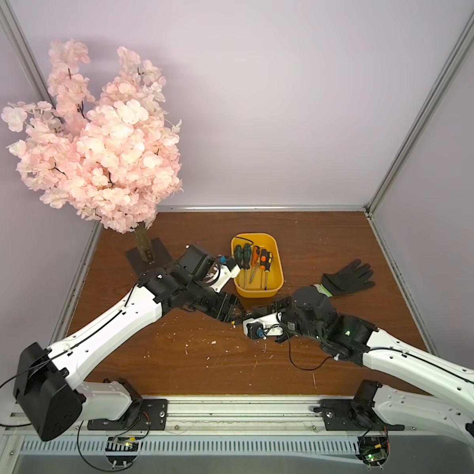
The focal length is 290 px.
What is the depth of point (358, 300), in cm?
96.8
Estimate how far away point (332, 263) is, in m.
1.059
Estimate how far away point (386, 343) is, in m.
0.518
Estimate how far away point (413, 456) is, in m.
0.691
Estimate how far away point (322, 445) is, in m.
0.710
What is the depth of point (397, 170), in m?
1.069
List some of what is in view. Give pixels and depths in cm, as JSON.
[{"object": "black yellow grip screwdriver", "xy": [269, 255], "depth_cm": 104.1}, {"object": "black work glove", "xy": [354, 277], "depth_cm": 100.2}, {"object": "pink artificial blossom tree", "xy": [110, 157], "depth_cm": 59.1}]
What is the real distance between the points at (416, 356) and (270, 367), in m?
0.428
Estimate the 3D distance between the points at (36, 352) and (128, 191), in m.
0.340
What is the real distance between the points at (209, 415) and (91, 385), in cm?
36.4
